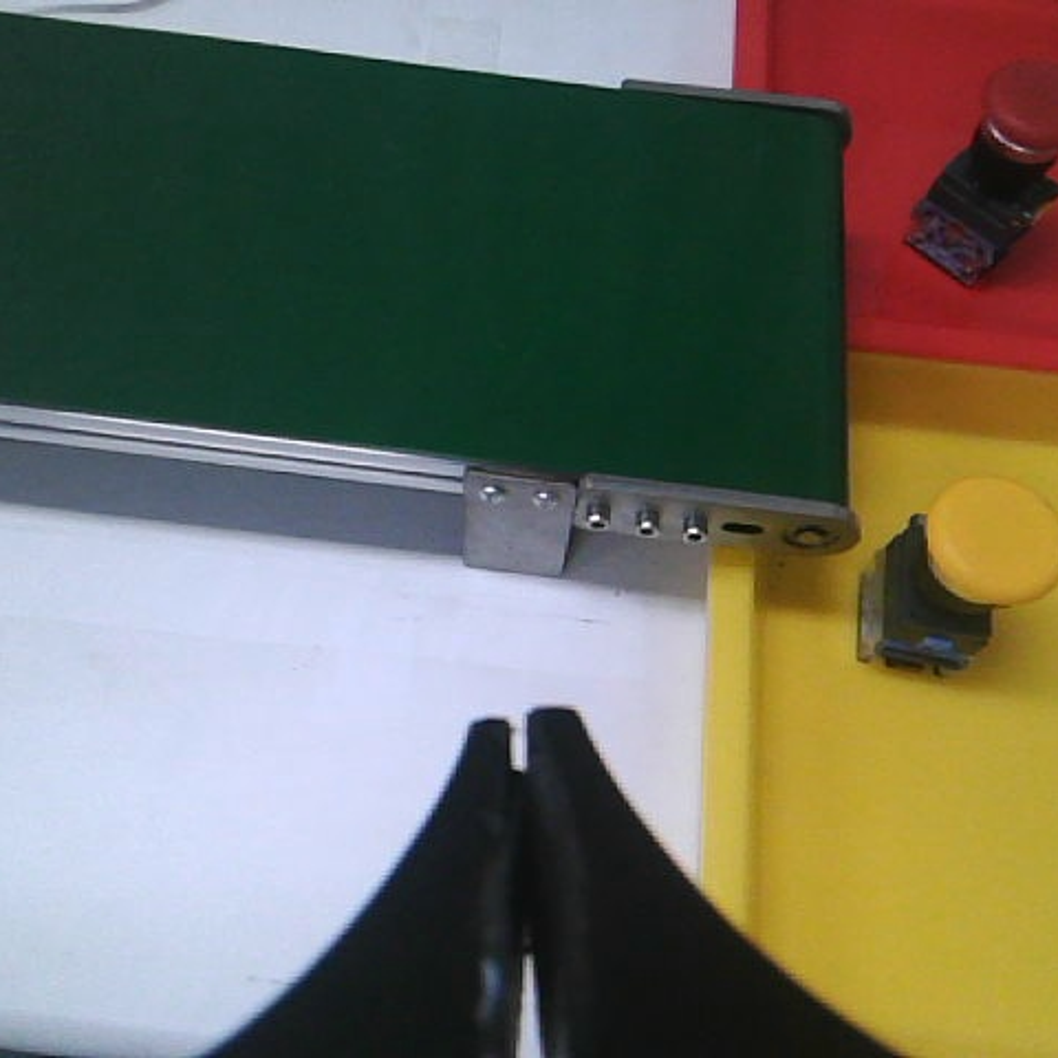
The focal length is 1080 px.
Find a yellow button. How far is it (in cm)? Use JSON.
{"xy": [999, 545], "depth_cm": 29.6}
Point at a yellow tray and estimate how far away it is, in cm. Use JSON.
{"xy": [979, 854], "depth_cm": 33.2}
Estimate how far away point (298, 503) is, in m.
0.379
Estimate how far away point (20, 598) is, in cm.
35.9
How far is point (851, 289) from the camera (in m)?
0.424
